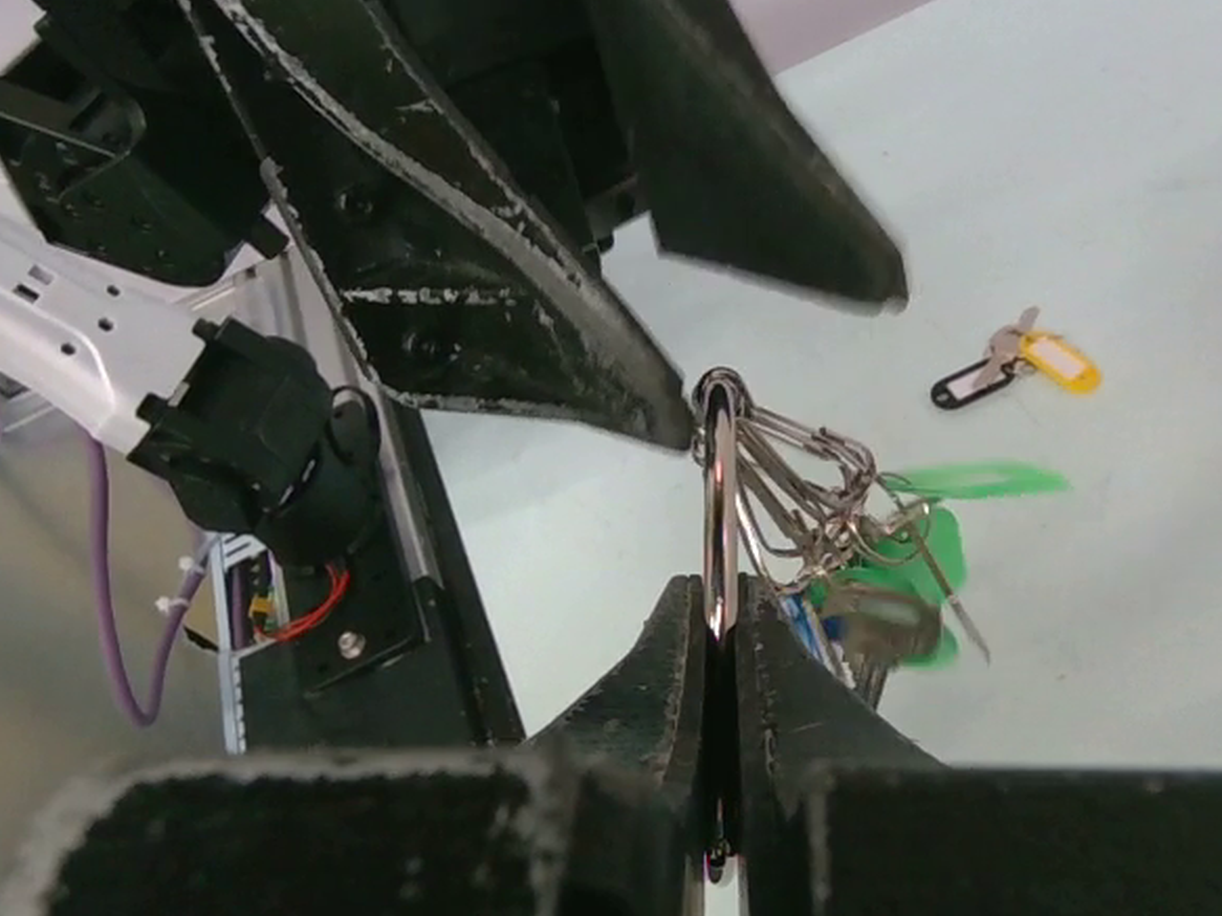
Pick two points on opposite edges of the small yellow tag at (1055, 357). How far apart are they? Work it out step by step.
True span ≈ 4.8 cm
Endpoints: (1025, 336), (1096, 387)
Span in pixels = sqrt((1096 - 1025)^2 + (387 - 336)^2) = 87 px
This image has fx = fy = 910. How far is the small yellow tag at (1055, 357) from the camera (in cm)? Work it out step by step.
Distance from the camera = focal length * true span / span in pixels = 910 * 4.8 / 87 = 50.2 cm
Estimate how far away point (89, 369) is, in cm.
38.7
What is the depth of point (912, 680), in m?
0.420
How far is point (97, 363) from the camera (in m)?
0.388
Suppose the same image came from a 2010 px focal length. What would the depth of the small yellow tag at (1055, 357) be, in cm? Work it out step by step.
Distance from the camera = focal length * true span / span in pixels = 2010 * 4.8 / 87 = 110.9 cm
